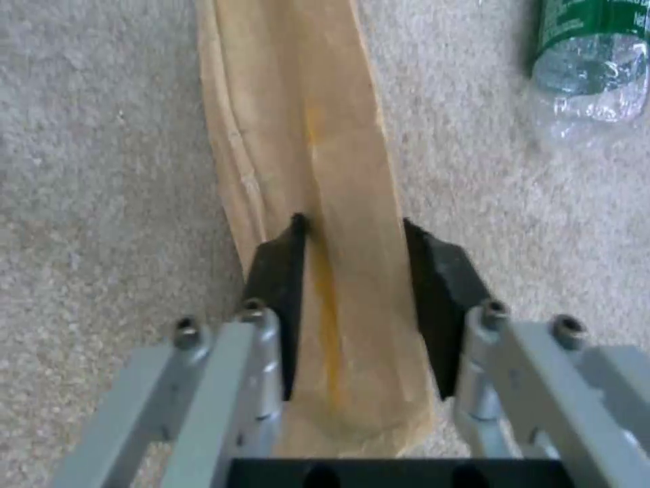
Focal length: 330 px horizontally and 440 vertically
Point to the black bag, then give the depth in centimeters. I can't see the black bag here.
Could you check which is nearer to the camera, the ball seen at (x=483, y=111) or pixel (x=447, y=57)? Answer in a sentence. I'd need a view that shows the ball, and this one doesn't.
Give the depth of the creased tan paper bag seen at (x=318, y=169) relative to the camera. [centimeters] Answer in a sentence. The picture puts the creased tan paper bag seen at (x=318, y=169) at a depth of 12.6 centimeters.
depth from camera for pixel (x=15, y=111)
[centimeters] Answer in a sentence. Pixel (x=15, y=111) is at a depth of 12.7 centimeters.
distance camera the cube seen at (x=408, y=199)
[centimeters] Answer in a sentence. This image doesn't seem to have a cube in it.
